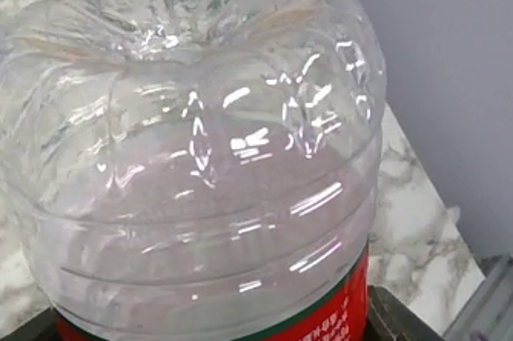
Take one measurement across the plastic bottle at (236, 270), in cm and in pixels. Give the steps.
Actual size ~ 5.3 cm
Edge pixels: (30, 262), (364, 275)
Size in the image = sqrt((364 - 30)**2 + (275 - 262)**2) = 334 px
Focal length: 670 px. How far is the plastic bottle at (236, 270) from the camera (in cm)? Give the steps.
Distance = focal length * actual size / size in the image = 670 * 5.3 / 334 = 10.6 cm
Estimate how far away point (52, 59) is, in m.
0.105
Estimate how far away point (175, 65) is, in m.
0.102
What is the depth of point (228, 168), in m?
0.096
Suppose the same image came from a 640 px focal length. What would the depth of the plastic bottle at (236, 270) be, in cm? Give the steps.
Distance = focal length * actual size / size in the image = 640 * 5.3 / 334 = 10.2 cm
